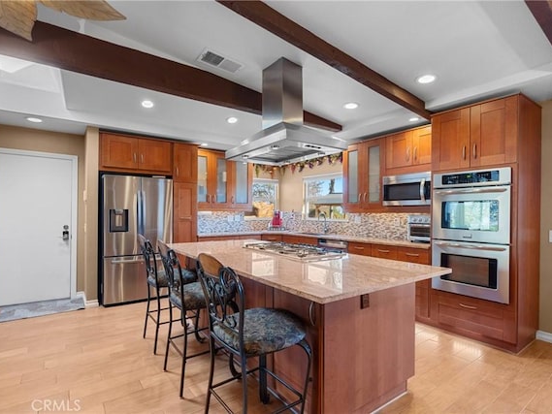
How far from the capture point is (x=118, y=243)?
4.04m

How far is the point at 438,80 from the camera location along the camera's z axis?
9.29 ft

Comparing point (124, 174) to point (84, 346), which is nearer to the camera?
point (84, 346)

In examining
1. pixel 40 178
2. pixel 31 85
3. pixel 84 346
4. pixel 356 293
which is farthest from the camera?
pixel 40 178

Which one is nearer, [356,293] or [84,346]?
[356,293]

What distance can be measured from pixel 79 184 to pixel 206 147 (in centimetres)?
193

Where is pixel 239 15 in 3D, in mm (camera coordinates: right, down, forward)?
(-230, -1196, 1905)

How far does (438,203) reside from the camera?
328 cm

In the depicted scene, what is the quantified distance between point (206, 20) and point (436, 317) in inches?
140

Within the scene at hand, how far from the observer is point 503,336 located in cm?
283

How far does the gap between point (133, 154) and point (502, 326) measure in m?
4.63

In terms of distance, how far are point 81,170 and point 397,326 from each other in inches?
179

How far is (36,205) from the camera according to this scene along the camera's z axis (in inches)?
163

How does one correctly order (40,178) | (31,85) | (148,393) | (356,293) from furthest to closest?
(40,178) > (31,85) > (148,393) > (356,293)

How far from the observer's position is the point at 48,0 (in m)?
1.52

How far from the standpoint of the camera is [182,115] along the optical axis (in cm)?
393

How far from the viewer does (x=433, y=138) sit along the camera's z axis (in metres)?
3.37

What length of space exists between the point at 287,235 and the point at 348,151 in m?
1.73

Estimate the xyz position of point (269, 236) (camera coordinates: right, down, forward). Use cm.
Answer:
(-13, 53, 557)

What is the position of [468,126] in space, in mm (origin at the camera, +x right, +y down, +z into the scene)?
(1908, -801, 3083)

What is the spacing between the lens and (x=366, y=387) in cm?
187

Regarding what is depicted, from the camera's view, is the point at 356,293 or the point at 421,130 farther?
the point at 421,130

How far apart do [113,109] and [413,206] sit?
3.80 metres
